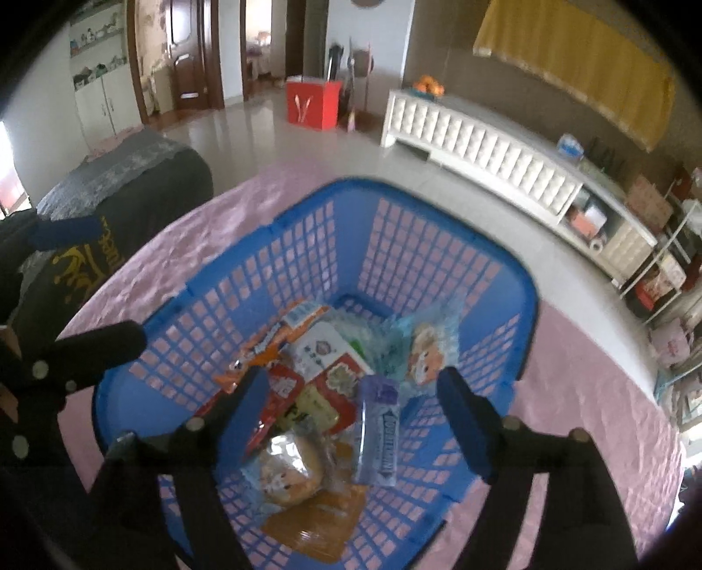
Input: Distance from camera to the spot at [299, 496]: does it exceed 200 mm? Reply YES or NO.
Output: NO
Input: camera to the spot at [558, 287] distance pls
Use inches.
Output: around 37.7 in
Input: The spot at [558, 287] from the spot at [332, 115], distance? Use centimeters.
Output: around 171.8 cm
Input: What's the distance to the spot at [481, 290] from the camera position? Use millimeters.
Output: around 199 mm
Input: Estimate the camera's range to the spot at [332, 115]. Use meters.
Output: around 1.536 m
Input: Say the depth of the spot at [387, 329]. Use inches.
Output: around 9.7 in
